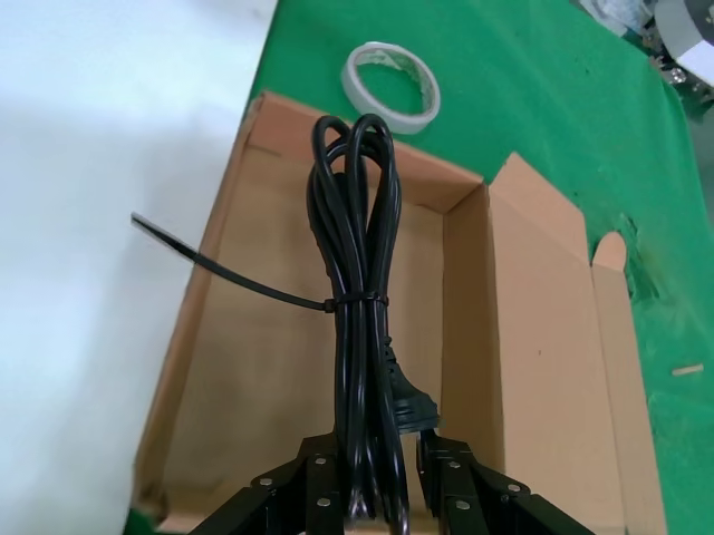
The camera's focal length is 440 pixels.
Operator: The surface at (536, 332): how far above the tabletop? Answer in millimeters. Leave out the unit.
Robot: 33
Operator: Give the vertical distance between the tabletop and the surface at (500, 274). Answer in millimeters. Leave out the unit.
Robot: 45
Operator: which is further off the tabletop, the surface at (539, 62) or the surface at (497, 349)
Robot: surface at (497, 349)
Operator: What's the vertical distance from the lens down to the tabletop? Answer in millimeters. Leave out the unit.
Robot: 262
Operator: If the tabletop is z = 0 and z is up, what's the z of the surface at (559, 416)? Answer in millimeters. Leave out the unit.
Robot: 27
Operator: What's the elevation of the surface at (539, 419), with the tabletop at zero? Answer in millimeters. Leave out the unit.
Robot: 35
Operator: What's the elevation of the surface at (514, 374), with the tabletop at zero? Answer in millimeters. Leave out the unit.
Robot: 42
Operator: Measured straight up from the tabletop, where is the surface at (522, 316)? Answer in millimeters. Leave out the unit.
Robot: 38
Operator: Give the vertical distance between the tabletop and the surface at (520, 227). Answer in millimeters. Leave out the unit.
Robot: 37
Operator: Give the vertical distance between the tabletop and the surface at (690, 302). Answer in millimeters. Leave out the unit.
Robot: 0
